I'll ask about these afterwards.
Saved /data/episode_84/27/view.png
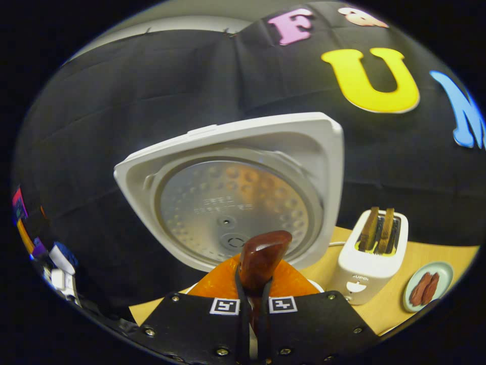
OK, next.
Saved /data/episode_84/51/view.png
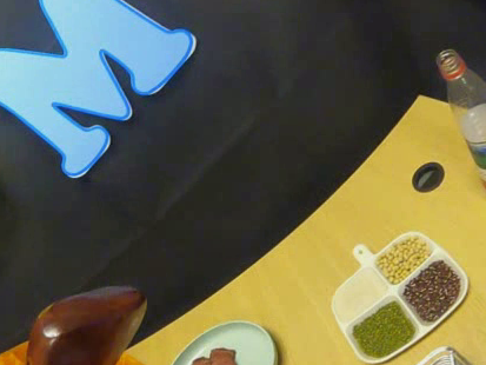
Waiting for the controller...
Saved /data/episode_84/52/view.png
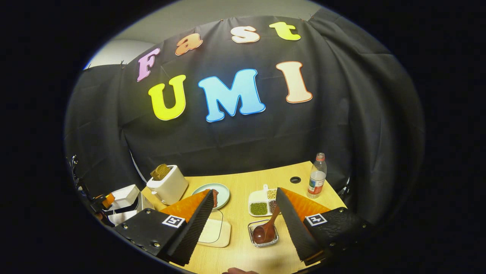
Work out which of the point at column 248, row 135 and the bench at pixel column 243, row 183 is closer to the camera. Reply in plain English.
I'd say the bench at pixel column 243, row 183.

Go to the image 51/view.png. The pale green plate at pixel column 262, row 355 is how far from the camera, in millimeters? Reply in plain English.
Close to 527 mm.

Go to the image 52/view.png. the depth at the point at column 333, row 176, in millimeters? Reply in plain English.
Its depth is about 683 mm.

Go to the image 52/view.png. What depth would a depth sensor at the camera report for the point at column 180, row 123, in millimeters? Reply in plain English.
About 726 mm.

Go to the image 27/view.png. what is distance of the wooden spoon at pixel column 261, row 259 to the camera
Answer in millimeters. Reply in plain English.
Around 82 mm.

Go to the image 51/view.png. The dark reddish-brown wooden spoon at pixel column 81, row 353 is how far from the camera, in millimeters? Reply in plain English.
Roughly 77 mm from the viewpoint.

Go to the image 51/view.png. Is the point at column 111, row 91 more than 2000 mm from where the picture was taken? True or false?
false

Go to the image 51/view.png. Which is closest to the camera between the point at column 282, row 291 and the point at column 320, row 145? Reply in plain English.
Looks like the point at column 282, row 291.

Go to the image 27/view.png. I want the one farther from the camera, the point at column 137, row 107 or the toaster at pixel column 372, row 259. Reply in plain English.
The point at column 137, row 107, by depth.

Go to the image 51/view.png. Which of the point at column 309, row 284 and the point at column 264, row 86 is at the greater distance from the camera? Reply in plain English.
The point at column 264, row 86, I'd say.

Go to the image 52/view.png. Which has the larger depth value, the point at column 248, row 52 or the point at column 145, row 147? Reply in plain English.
The point at column 145, row 147, by depth.

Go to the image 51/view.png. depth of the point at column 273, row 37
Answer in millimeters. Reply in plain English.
The depth is 662 mm.

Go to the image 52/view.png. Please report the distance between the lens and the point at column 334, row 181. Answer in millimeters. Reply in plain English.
It's 675 mm away.

